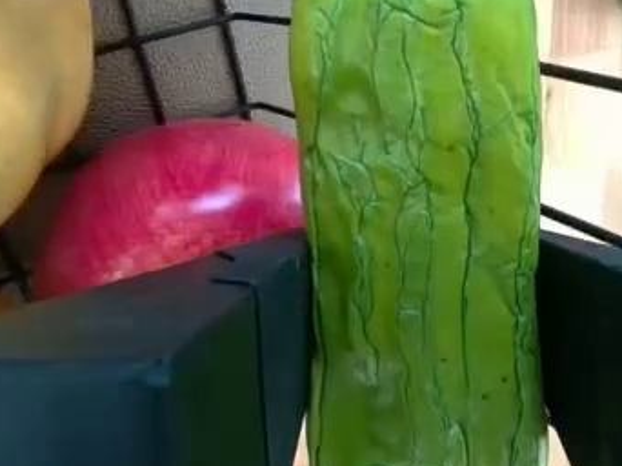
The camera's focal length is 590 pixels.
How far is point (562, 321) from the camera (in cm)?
8.3
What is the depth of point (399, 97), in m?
0.082
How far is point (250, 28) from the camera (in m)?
0.180
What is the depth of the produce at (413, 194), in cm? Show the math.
True size ≈ 3.4 cm
Edge pixels: (304, 196), (539, 192)
Size in pixels = √((539 − 304)² + (196 − 192)²) = 235 px
Distance from the camera = focal length × true size ÷ size in pixels = 590 × 3.4 ÷ 235 = 8.5 cm
